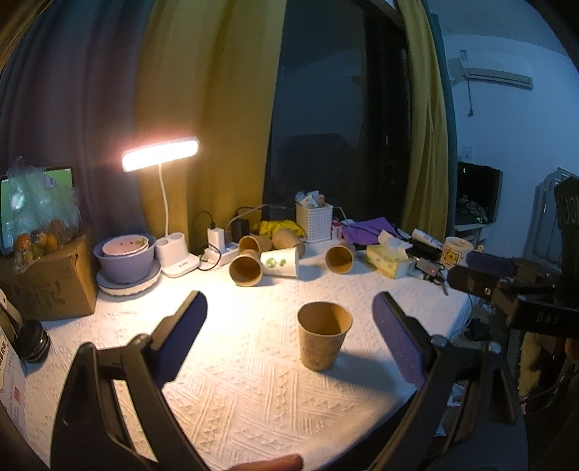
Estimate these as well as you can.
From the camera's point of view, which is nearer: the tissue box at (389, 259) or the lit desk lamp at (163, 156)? The lit desk lamp is nearer the lens.
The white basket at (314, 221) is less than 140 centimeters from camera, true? Yep
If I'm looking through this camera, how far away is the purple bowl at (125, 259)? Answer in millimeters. Estimated at 359 millimeters.
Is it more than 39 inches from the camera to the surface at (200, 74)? Nope
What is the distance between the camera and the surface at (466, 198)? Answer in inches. Looks like 54.6 inches.
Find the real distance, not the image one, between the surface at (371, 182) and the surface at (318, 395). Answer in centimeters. Around 122.4 centimeters.
